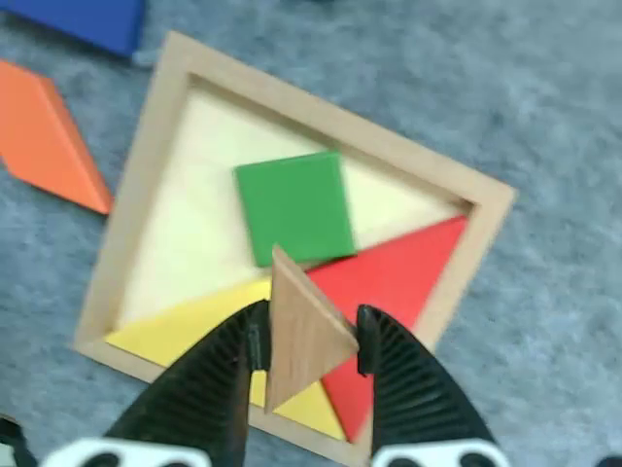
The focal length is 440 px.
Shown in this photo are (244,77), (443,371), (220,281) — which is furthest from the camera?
(220,281)

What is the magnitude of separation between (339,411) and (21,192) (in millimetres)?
141

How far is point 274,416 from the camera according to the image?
16.8 centimetres

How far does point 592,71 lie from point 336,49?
0.271 feet

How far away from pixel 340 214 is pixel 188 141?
5.8 centimetres

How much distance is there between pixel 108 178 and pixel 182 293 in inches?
1.91

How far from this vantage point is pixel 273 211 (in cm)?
14.5

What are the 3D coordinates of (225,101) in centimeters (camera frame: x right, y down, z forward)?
(-3.2, -4.4, 14.6)

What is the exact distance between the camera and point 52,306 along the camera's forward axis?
6.67 inches

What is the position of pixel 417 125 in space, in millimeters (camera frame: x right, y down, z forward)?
(32, -37, 148)

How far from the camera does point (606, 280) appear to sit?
0.16m

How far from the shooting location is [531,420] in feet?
0.56

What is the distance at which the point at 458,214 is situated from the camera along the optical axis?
0.15 meters

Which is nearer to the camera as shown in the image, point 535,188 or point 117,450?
point 117,450

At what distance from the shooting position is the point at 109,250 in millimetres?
153

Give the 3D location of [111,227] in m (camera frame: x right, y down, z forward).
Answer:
(-0.072, -0.002, 0.151)

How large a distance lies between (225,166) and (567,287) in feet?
0.42

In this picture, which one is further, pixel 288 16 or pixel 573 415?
pixel 573 415

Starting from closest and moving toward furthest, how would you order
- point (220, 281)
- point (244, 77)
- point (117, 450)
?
1. point (117, 450)
2. point (244, 77)
3. point (220, 281)

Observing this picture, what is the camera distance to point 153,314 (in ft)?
0.54

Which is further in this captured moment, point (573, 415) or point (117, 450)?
point (573, 415)

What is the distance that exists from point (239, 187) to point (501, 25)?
3.88 inches

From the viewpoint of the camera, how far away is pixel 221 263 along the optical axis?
0.16m
